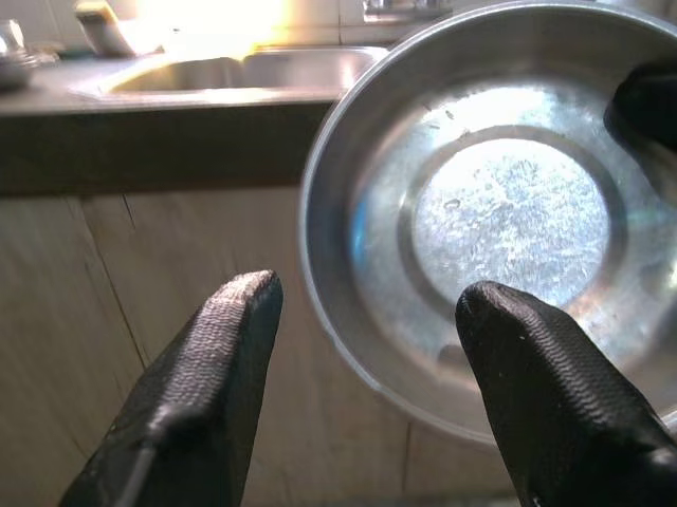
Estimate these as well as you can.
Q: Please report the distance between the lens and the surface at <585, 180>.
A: 169 millimeters
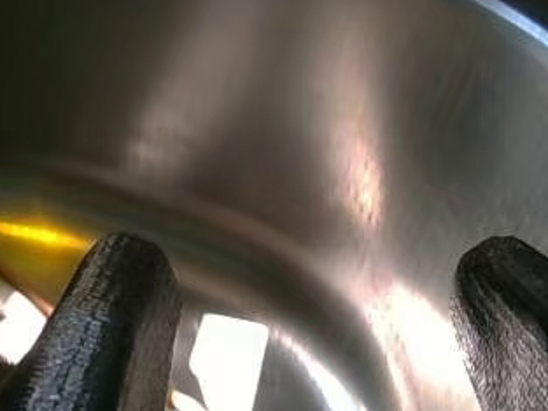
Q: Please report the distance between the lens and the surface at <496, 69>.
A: 252 millimeters
